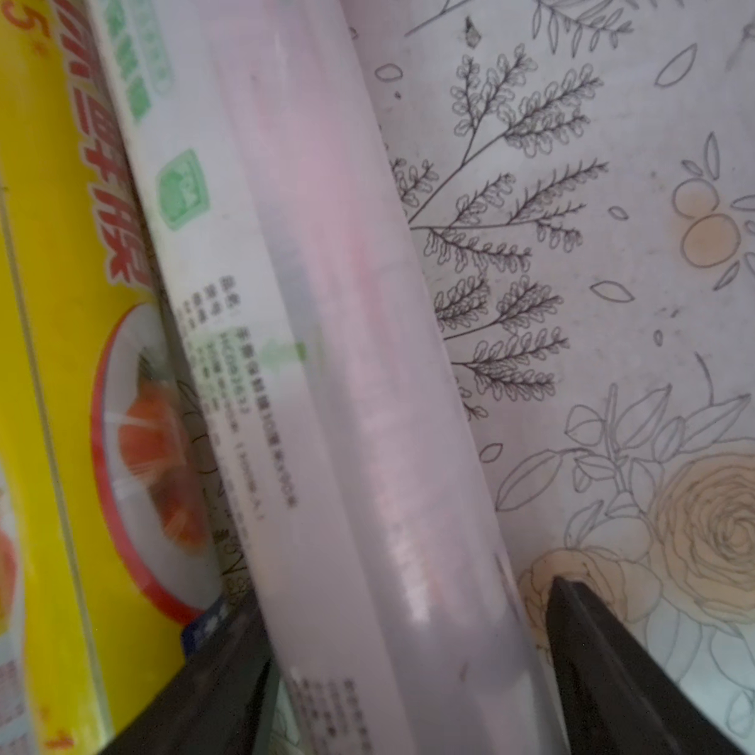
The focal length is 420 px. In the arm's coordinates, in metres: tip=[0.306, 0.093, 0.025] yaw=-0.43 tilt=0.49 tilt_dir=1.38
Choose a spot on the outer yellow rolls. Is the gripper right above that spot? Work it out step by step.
Outer yellow rolls: pixel (32, 326)
Spot straight below the gripper: (415, 614)
Error right in the image ~ -0.075 m
Error up in the image ~ 0.058 m
Image right, in the arm's axes = (cos(yaw), sin(yaw)) = (cos(-0.43), sin(-0.43)) = (0.909, -0.417)
Image up, in the arm's axes = (-sin(yaw), cos(yaw)) = (0.417, 0.909)
Move = error right * image right + error up * image up = -0.075 * (0.909, -0.417) + 0.058 * (0.417, 0.909) = (-0.044, 0.084) m
New position = tip + move = (0.306, 0.093) + (-0.044, 0.084) = (0.262, 0.177) m
Length of the move = sqrt((-0.044)**2 + 0.084**2) = 0.095 m
Lined up (within 0.02 m)? 0.095 >= 0.02, so no
